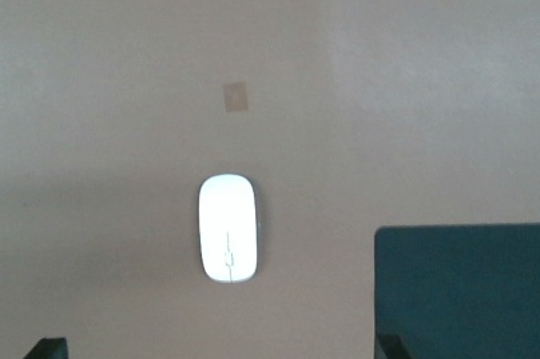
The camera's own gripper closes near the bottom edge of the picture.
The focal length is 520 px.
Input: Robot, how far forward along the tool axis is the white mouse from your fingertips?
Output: 377 mm
